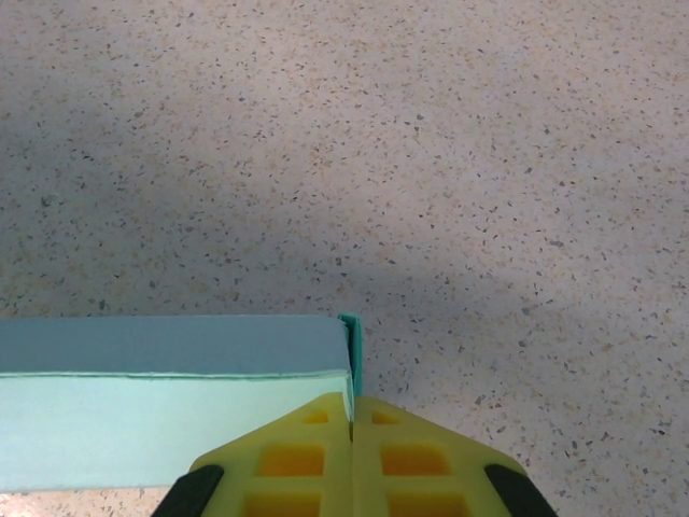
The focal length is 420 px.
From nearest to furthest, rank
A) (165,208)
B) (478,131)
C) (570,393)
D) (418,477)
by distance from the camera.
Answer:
1. (418,477)
2. (570,393)
3. (165,208)
4. (478,131)

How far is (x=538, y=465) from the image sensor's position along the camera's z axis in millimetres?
194

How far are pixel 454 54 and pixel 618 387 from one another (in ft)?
0.720

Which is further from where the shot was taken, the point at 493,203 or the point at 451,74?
the point at 451,74

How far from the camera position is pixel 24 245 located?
225 millimetres

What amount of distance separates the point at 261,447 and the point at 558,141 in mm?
255

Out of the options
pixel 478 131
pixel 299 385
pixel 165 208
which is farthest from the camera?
pixel 478 131

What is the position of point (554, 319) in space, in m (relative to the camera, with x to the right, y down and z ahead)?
(0.108, 0.029, 0.217)

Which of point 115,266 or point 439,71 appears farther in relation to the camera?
point 439,71

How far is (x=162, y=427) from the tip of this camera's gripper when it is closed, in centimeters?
4.3

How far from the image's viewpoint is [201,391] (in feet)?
0.290

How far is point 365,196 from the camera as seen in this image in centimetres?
23.9

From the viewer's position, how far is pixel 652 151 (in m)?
0.253

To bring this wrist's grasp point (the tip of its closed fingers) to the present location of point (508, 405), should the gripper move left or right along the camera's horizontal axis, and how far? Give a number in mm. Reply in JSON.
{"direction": "right", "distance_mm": 77}

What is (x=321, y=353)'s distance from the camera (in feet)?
0.303

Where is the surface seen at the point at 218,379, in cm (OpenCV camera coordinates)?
(-2.6, 2.4, 8.6)

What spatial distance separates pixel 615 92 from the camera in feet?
0.878

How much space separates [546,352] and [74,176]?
275 mm

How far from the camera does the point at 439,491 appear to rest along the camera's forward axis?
59 millimetres

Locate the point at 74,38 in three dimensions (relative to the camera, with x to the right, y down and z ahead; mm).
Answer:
(-178, -147, 273)

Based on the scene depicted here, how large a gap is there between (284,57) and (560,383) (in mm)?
250

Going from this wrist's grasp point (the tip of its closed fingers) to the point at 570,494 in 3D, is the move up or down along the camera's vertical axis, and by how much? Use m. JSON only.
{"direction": "down", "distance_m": 0.071}

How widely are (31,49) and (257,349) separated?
0.977 feet

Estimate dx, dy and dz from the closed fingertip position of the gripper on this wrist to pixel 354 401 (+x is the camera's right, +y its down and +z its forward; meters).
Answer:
(0.000, -0.006, -0.007)

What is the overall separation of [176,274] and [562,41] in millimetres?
288

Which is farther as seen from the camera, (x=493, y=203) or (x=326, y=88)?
(x=326, y=88)

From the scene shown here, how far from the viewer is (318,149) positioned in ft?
0.816
